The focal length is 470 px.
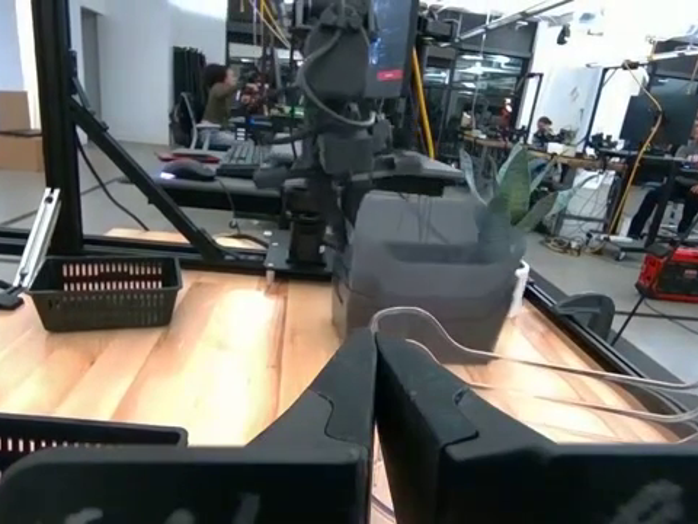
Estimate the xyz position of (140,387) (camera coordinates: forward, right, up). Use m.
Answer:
(0.434, -0.195, -0.118)

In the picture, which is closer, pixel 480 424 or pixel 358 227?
pixel 480 424

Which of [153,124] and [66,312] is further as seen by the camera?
[153,124]

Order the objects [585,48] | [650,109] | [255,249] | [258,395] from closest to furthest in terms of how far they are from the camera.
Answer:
[258,395]
[255,249]
[650,109]
[585,48]

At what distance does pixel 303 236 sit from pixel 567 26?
15.428ft

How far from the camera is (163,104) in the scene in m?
4.690

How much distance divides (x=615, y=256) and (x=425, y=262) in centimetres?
371.6

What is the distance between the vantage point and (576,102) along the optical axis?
4.409 meters

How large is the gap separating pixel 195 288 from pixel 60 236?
0.223 m

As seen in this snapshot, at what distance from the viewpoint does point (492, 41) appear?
4547 millimetres

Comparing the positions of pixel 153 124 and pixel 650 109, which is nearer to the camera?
pixel 650 109

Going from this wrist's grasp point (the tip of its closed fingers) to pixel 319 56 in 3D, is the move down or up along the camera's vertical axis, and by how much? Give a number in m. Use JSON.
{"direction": "up", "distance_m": 0.198}

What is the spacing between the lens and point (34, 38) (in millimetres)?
609

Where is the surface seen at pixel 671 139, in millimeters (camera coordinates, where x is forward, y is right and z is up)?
(3445, 2323, 887)

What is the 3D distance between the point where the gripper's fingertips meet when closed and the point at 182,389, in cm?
38.3

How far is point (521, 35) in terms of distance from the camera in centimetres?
452.2

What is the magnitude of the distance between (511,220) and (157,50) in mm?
4869

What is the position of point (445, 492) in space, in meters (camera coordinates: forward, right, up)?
(0.062, 0.013, -0.030)

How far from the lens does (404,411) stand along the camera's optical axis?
0.079 metres

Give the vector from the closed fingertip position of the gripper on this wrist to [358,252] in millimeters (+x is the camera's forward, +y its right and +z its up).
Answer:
(385, 2, 29)

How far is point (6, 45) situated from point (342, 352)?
5.054 metres

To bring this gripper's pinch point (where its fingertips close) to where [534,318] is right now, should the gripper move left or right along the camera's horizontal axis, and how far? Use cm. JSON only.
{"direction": "right", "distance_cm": 26.3}

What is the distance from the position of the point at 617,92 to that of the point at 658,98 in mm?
723

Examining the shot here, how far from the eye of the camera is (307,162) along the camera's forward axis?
50.4 cm

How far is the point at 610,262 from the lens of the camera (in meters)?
3.551

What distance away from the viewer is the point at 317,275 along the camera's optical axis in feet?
2.354

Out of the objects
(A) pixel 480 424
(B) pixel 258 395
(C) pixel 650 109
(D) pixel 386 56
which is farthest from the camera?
(C) pixel 650 109
